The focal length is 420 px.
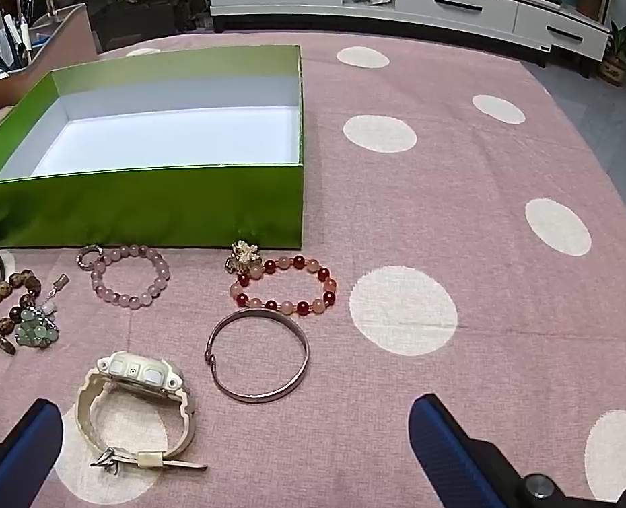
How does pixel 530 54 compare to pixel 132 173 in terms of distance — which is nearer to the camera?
pixel 132 173

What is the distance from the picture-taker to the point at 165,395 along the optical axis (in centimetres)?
19.4

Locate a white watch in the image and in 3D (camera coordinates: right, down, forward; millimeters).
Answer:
(139, 406), at (-97, 87, 210)

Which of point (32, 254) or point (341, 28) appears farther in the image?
point (341, 28)

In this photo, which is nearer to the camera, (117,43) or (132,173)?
(132,173)

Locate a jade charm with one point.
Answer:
[36, 332]

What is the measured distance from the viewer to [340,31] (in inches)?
69.14

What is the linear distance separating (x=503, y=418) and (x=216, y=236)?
0.727 feet

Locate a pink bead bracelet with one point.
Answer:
[130, 275]

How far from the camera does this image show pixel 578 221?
0.34 meters

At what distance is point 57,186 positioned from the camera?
0.774ft

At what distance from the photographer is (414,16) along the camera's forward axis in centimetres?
164.7

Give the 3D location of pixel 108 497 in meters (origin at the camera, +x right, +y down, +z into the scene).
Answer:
(-0.104, 0.130, 0.172)

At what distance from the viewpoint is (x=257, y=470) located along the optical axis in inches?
7.59

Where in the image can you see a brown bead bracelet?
[1, 315]

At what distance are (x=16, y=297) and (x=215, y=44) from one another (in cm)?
46.0

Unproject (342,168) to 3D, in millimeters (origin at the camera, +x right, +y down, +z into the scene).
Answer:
(27, -74, 356)

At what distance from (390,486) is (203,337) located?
141 mm

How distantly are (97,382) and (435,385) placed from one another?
0.19 meters

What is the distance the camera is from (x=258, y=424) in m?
0.21

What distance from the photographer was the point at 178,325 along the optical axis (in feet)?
0.81

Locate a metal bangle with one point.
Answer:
[258,359]

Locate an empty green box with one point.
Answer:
(136, 211)
